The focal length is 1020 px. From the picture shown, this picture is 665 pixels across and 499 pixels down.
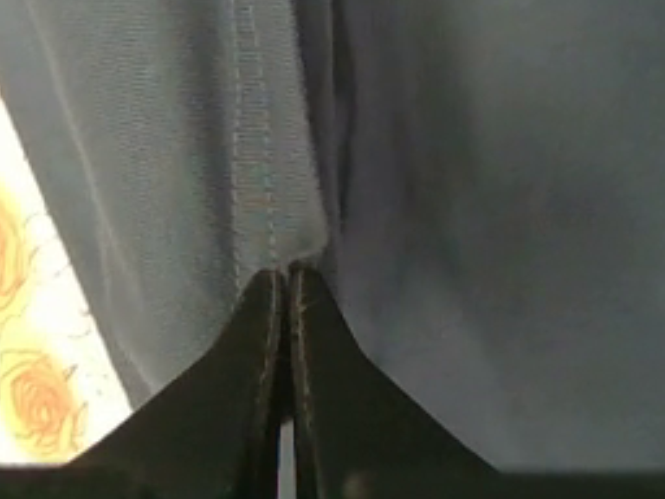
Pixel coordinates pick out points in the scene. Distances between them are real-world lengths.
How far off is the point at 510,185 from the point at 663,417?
0.143 ft

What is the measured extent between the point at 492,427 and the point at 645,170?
0.176ft

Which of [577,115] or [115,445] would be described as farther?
[577,115]

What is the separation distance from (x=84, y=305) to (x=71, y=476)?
0.208m

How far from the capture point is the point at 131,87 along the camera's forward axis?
18.2cm

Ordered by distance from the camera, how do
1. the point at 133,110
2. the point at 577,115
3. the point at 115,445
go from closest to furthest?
1. the point at 115,445
2. the point at 577,115
3. the point at 133,110

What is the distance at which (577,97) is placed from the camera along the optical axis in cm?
15.8

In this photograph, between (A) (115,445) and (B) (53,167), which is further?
(B) (53,167)

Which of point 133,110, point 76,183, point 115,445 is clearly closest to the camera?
point 115,445

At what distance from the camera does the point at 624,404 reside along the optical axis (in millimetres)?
168

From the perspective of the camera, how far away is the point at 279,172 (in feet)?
0.554

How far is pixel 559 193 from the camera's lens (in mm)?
164

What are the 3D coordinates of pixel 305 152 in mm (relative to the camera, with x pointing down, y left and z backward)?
(-16, 5, -165)

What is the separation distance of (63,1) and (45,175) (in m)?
0.057

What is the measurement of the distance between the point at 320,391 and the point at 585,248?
0.256 ft

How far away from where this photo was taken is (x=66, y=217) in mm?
233

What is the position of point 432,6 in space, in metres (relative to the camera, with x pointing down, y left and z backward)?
(-0.040, -0.016, -0.167)

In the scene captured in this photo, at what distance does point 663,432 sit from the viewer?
0.166 m

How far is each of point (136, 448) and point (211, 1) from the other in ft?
0.342

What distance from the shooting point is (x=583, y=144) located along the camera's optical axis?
15.9 cm

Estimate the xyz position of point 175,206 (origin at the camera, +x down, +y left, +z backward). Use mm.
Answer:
(-8, 28, -182)

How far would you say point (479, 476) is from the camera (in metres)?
0.036
